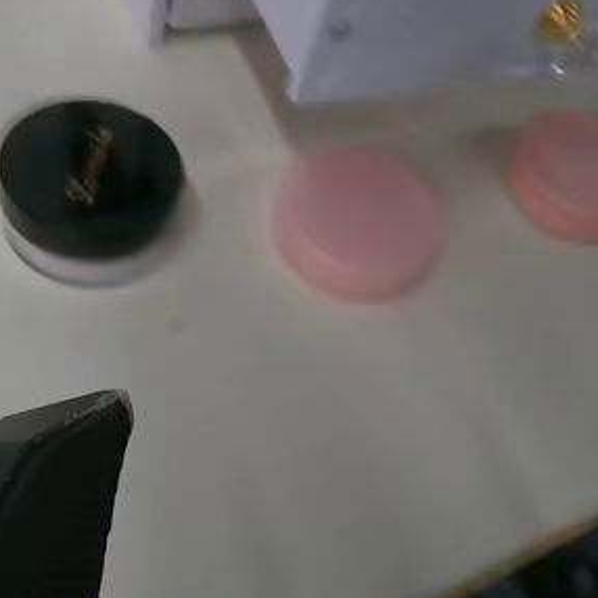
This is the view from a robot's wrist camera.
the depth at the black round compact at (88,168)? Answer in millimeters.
about 237 millimeters

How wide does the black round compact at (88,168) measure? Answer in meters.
about 0.050 meters

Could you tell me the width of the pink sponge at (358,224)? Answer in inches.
about 2.2 inches

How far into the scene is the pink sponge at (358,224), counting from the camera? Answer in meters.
about 0.270 meters

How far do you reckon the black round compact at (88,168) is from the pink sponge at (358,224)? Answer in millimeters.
about 87 millimeters

